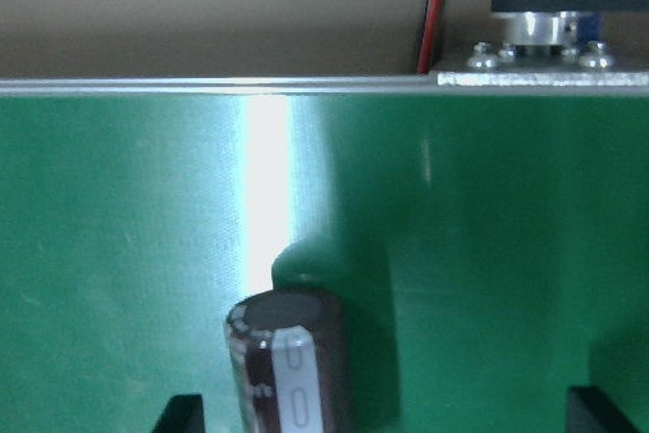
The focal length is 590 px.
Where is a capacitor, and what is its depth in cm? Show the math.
Location: (284, 333)
Opposite edges: (239, 398), (349, 386)
Size in pixels = √((349 − 239)² + (398 − 386)²) = 111 px
Actual size ≈ 2.8 cm
Depth = focal length × actual size ÷ size in pixels = 590 × 2.8 ÷ 111 = 14.9 cm
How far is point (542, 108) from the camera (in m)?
0.132
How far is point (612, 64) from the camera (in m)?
0.132
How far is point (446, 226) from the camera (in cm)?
14.8
